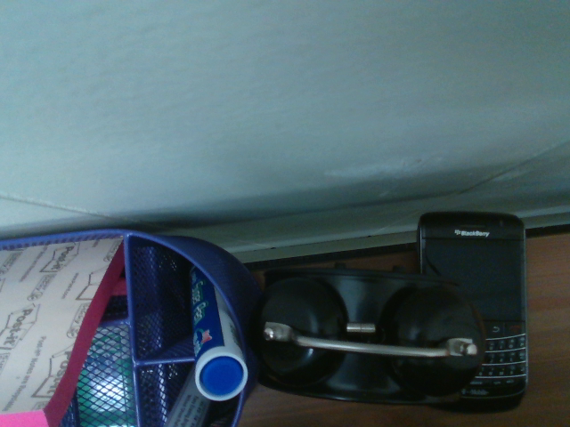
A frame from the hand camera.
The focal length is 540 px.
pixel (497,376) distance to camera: 290 mm
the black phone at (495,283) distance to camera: 293 mm
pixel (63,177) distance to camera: 144 mm
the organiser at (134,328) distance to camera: 213 mm
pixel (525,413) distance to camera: 301 mm
